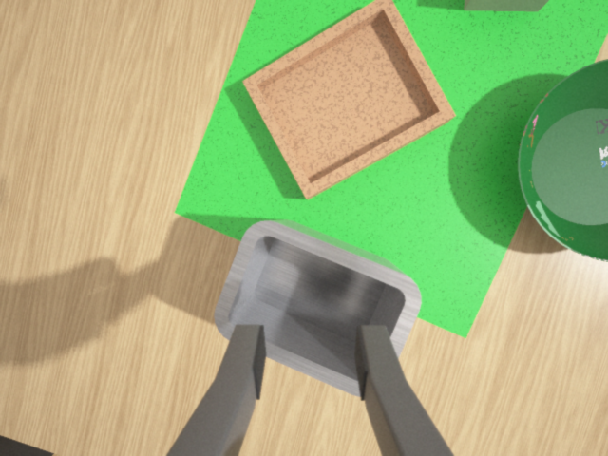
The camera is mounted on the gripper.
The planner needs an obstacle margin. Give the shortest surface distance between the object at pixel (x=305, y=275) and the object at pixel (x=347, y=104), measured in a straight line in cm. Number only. 2
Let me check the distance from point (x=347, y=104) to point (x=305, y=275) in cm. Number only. 13
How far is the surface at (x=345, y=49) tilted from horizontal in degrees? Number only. 0
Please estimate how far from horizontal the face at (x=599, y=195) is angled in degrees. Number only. 0
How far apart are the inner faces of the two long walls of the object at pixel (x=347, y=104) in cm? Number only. 8
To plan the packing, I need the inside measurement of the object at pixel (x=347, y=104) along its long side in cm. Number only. 10
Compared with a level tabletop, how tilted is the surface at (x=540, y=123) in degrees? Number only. 47
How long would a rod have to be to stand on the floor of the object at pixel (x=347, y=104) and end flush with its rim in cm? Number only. 1
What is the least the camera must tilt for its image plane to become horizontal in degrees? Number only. 6
